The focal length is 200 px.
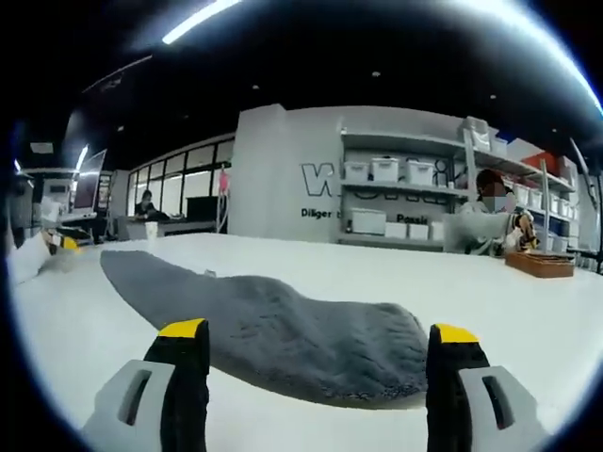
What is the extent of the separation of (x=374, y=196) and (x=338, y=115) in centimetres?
131.8

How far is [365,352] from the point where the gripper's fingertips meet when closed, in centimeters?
6.9

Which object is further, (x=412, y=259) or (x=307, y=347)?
(x=412, y=259)

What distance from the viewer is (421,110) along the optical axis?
220.5cm

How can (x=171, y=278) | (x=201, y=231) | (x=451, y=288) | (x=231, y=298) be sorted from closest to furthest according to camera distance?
(x=231, y=298) < (x=171, y=278) < (x=451, y=288) < (x=201, y=231)

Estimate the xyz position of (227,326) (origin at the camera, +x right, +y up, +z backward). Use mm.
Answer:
(-96, -102, -193)

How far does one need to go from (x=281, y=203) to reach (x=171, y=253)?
232.2 cm

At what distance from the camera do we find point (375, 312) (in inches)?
9.04

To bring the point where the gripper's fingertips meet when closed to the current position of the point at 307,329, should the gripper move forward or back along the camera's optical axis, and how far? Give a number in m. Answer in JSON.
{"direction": "forward", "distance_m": 0.065}

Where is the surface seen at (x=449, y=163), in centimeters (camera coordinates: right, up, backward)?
(188.5, 99.7, -213.9)

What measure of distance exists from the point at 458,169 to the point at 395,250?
2272 millimetres

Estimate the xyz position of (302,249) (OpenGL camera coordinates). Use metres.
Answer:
(-0.040, -0.054, -0.812)

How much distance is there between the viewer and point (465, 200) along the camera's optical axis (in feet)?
6.75

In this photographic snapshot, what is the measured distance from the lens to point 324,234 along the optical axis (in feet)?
8.86

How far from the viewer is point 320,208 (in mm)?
2684

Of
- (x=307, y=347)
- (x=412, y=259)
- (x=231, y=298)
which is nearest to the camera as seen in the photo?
(x=307, y=347)

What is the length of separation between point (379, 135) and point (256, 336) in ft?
7.14

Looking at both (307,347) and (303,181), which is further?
(303,181)

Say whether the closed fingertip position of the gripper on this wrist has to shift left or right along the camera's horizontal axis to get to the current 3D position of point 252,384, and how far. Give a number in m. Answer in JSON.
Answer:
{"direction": "left", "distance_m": 0.059}

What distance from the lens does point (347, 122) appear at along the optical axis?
8.211 ft

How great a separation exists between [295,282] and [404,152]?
2.57 m

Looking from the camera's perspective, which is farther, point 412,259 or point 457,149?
point 457,149

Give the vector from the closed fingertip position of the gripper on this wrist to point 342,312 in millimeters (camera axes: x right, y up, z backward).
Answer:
(25, -38, -103)

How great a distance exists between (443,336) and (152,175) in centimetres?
671.9

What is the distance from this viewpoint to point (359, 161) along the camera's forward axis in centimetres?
246.6

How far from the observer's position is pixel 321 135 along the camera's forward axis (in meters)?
2.60

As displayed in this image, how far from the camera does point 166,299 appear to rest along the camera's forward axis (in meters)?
0.22
